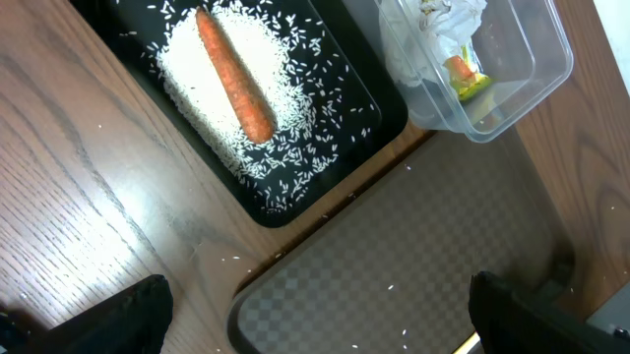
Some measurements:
the carrot at (252, 111) lateral displacement: left 6 cm
TCP to the carrot at (252, 111) along tool axis: 22 cm
